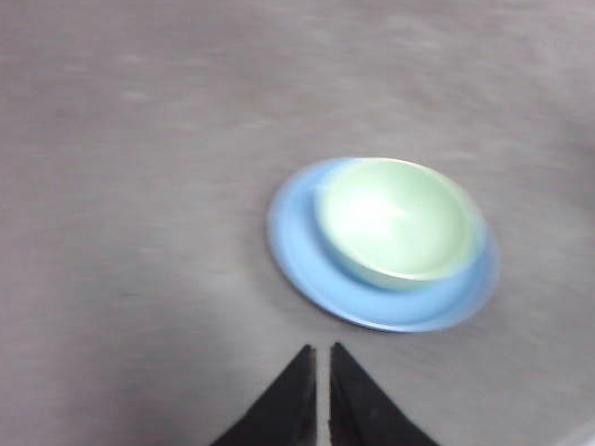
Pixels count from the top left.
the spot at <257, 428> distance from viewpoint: 8.3cm
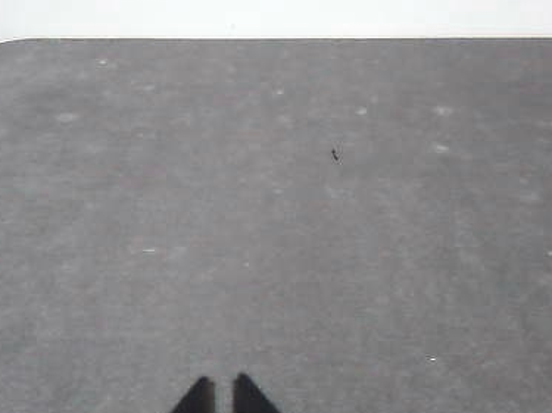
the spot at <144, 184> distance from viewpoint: 43.7cm
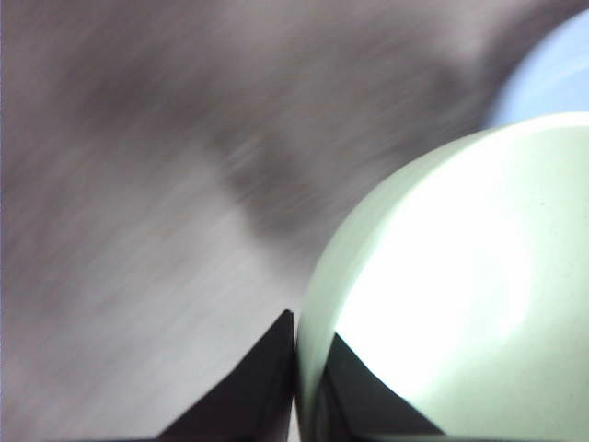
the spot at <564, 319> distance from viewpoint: 16.3cm
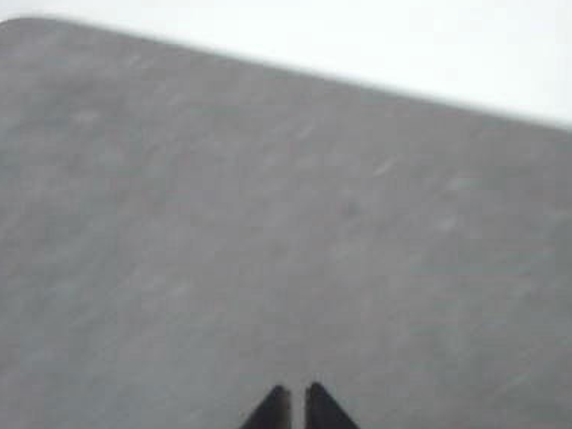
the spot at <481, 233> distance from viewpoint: 50.9cm
